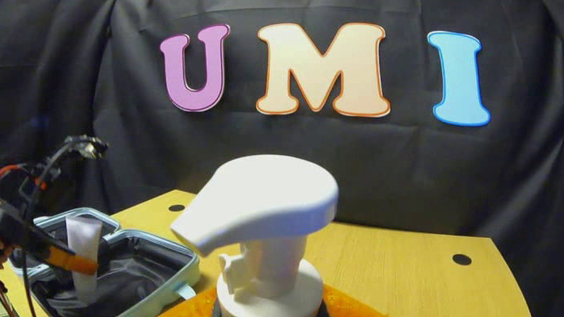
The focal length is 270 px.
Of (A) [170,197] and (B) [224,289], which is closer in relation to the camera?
(B) [224,289]

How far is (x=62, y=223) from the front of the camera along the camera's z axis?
0.501 m

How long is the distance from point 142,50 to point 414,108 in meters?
1.031

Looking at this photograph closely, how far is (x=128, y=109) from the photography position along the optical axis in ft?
3.087

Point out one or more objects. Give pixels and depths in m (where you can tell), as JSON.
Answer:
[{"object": "tube", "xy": [83, 235]}, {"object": "white pump bottle", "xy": [265, 264], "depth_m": 0.085}]

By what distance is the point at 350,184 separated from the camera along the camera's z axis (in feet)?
2.384

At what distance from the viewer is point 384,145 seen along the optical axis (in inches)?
26.68

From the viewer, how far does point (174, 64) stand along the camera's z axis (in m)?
0.818

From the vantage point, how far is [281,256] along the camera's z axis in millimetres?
83

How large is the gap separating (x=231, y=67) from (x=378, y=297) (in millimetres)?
814

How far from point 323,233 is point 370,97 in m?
0.451

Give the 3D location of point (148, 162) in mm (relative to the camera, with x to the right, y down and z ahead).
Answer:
(-547, 12, 954)

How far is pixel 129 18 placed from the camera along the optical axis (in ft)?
2.843

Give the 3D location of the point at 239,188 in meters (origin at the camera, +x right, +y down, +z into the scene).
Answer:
(-0.013, 0.010, 0.079)

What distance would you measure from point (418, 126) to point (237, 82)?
1.827ft

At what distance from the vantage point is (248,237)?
0.235 ft

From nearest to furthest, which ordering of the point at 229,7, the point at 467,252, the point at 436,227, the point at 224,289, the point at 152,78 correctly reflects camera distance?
1. the point at 224,289
2. the point at 467,252
3. the point at 436,227
4. the point at 229,7
5. the point at 152,78

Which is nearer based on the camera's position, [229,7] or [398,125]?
[398,125]
